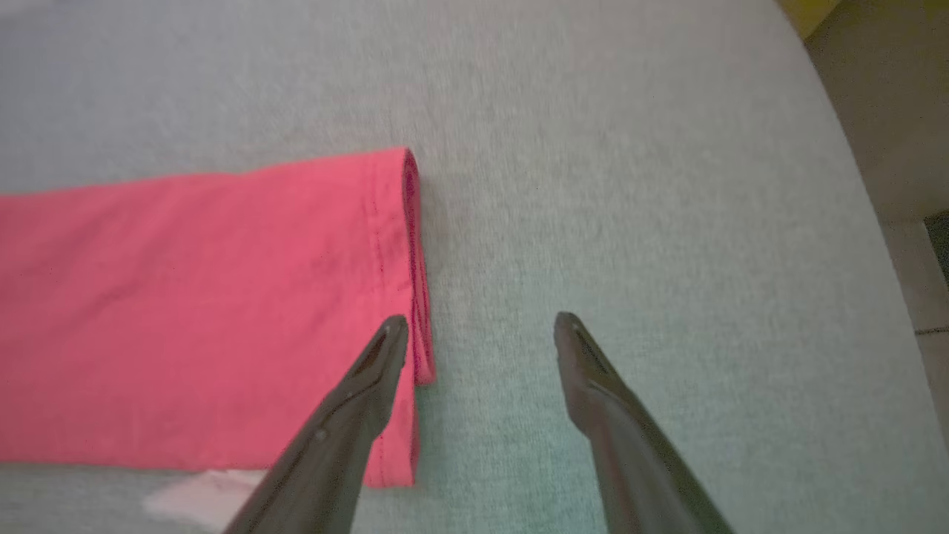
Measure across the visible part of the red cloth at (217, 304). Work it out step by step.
Physical size ≈ 12.5 cm
Edges: (217, 174), (217, 468)
Apparent size = 468 − 174 = 294 px
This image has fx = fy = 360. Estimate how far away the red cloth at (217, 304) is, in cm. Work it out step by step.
Depth = focal length × physical size ÷ apparent size = 360 × 12.5 ÷ 294 = 15.3 cm
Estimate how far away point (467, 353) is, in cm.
15.4
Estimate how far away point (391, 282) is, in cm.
14.4
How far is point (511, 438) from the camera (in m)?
0.15
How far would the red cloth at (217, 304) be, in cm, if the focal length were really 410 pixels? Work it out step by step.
Depth = focal length × physical size ÷ apparent size = 410 × 12.5 ÷ 294 = 17.4 cm
